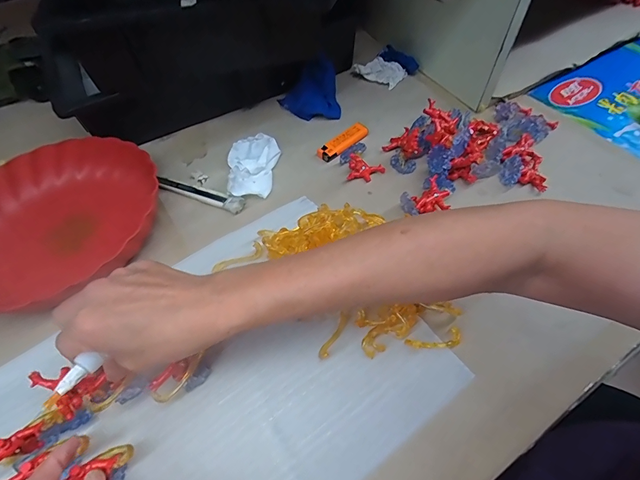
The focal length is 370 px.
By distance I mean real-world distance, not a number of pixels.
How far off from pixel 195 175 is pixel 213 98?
0.119 m

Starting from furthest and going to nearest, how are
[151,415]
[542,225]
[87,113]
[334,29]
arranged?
[334,29] > [87,113] > [151,415] > [542,225]

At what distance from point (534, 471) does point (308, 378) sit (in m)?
0.262

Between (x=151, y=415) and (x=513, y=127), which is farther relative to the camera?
(x=513, y=127)

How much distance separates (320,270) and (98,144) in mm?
399

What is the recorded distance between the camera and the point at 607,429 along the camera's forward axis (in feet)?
1.240

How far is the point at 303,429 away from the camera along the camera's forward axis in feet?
1.027

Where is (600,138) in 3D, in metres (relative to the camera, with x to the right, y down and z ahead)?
(0.392, -0.141, 0.515)

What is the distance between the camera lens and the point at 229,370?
0.343 m

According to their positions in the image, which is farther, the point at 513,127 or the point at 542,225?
the point at 513,127

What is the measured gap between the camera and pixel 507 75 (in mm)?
718

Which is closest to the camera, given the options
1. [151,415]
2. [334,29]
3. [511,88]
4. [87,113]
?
[151,415]

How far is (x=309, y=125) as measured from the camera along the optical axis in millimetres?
546

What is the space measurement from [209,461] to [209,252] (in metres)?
0.206

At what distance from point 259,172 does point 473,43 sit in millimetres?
344

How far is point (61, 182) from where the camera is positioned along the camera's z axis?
0.498m

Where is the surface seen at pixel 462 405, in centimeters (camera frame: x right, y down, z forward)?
(12.5, 14.6, 32.3)

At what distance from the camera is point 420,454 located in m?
0.301

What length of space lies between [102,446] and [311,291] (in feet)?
0.790

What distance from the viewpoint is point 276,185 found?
1.556 feet

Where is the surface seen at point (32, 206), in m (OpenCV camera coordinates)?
(-0.377, -0.044, 0.480)

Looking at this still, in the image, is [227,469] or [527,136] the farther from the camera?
[527,136]

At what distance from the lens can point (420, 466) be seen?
297 mm
